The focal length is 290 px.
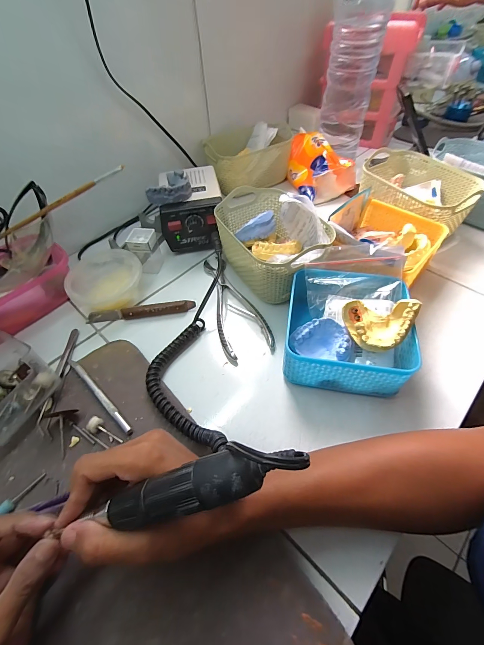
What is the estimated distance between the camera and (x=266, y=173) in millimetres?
578

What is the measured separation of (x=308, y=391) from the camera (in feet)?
1.094

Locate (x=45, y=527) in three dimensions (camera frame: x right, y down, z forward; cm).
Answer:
(-14.3, 14.9, 21.3)

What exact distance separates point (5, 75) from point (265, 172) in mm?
407

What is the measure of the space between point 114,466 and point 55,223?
0.455 m

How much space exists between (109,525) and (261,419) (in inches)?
6.63

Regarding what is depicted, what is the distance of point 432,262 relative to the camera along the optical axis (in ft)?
1.490

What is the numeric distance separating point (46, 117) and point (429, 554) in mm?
794

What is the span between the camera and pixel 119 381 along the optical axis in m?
0.349

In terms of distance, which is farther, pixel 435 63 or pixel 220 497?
pixel 435 63

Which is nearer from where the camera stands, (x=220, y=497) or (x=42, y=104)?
(x=220, y=497)

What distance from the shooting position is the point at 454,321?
38.0cm

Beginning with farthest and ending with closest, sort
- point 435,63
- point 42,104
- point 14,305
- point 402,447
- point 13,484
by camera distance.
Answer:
point 435,63, point 42,104, point 14,305, point 13,484, point 402,447

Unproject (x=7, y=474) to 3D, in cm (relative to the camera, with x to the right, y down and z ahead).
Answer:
(-23.4, 15.2, 29.3)

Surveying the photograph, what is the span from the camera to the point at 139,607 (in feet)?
0.748

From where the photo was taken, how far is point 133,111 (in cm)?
52.8

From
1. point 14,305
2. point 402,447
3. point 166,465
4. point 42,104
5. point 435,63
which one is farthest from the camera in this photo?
point 435,63

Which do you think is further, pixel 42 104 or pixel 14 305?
pixel 42 104

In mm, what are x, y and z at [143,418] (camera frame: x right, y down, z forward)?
(-108, 106, 321)

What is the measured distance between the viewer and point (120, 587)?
236 millimetres

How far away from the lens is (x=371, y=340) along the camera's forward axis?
0.303 meters

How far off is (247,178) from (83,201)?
1.005ft

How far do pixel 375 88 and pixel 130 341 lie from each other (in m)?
0.709
